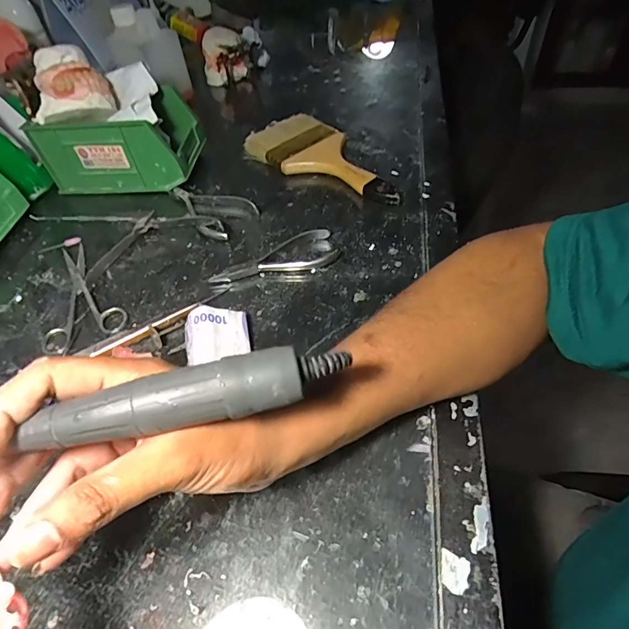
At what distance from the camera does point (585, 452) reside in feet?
3.346

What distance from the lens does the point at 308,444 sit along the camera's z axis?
0.234m

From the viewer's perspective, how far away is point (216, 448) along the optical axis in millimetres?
201

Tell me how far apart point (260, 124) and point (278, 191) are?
1.037ft

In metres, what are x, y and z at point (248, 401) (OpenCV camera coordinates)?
(-0.029, 0.038, 0.187)

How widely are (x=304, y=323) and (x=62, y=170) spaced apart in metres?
0.377

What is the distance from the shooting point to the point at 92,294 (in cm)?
41.1

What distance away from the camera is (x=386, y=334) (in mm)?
264

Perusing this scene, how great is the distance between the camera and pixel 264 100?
0.746 m

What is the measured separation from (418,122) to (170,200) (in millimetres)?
354

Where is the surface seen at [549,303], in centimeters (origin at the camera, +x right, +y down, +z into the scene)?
(16.2, -0.8, 29.4)

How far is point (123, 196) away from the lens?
21.17 inches

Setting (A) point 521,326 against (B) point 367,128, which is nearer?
(A) point 521,326

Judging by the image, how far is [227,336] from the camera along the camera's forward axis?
34.2cm

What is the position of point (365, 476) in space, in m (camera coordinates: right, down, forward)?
(0.033, 0.106, 0.279)

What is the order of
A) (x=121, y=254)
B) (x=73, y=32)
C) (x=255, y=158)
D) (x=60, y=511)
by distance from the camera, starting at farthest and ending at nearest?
(x=73, y=32) → (x=255, y=158) → (x=121, y=254) → (x=60, y=511)

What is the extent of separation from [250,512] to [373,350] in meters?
0.130

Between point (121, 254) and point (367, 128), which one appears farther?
point (367, 128)

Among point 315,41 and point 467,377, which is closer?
point 467,377

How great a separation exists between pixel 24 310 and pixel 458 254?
397mm

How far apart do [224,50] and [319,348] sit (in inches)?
22.49

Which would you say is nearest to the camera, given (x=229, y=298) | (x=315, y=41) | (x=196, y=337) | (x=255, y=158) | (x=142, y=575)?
(x=142, y=575)

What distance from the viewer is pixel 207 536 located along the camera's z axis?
0.264m
